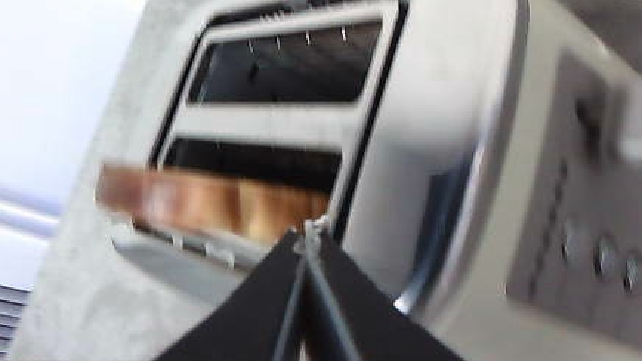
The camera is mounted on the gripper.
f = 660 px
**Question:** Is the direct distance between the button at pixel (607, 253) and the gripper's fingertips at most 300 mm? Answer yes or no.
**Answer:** yes

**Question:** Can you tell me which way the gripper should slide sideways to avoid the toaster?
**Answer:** left

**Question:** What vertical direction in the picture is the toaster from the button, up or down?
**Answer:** up

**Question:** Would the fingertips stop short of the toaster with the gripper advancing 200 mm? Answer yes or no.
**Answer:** no

